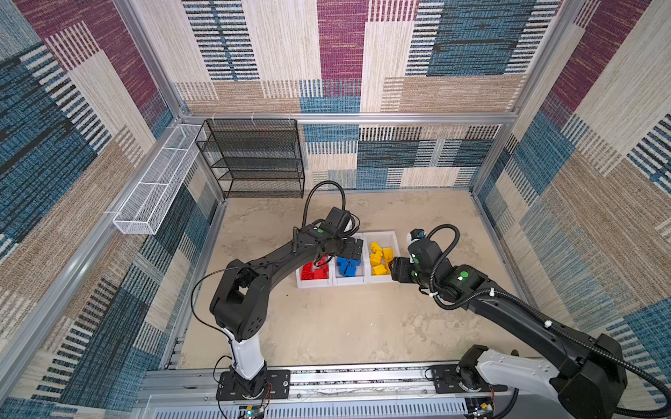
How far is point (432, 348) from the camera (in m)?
0.812
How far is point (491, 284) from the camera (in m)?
0.530
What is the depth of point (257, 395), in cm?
72.1
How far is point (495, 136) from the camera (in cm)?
105.6
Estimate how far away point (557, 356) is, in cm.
43.2
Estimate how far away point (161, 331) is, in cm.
84.7
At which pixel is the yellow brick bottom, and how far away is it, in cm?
(379, 270), 93.0 cm
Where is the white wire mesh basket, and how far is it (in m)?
(145, 211), 0.713 m
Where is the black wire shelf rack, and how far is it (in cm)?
(249, 158), 111.8 cm
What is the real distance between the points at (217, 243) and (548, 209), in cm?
118.4
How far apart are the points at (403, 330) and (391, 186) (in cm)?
65.6
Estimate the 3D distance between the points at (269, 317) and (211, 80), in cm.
79.7
